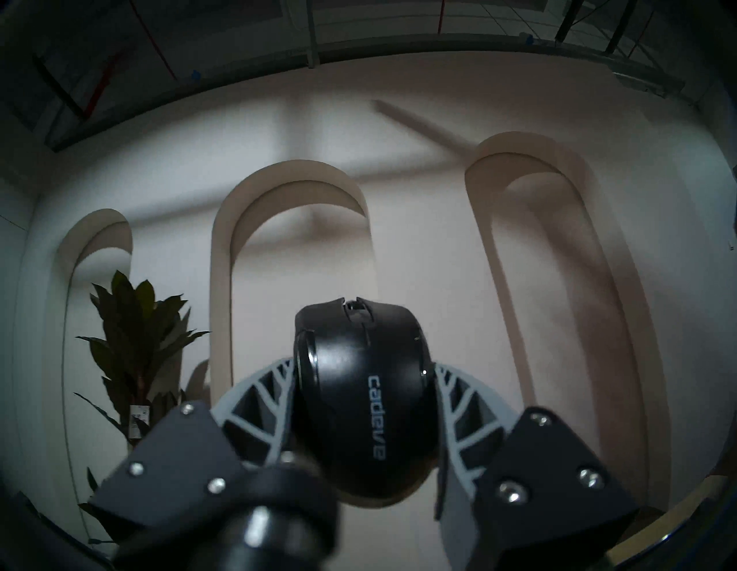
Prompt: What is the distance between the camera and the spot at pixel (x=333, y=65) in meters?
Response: 1.71 m.

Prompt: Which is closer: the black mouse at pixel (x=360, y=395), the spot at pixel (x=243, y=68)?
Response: That's the black mouse at pixel (x=360, y=395).

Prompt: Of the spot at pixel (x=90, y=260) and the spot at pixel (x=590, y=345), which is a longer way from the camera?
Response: It would be the spot at pixel (x=90, y=260).

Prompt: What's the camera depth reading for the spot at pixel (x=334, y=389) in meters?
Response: Its depth is about 0.09 m.

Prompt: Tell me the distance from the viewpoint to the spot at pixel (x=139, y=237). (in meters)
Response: That's 1.39 m.

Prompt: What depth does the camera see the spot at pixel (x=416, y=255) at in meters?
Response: It's about 1.28 m away.

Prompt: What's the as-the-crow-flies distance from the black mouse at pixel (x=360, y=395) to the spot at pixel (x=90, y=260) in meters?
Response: They're about 2.38 m apart.

